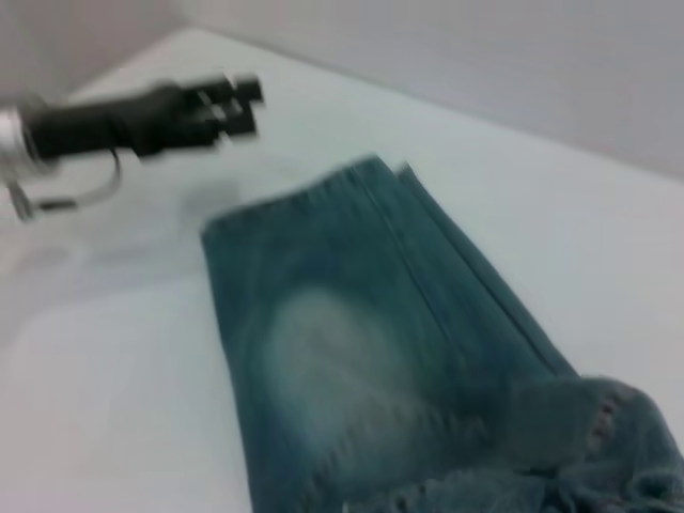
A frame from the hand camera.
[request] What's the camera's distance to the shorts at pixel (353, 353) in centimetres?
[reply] approx. 44.8 cm
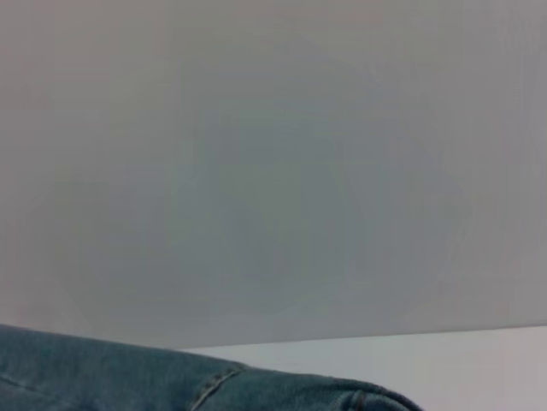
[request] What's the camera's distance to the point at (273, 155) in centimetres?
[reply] approx. 39.2 cm
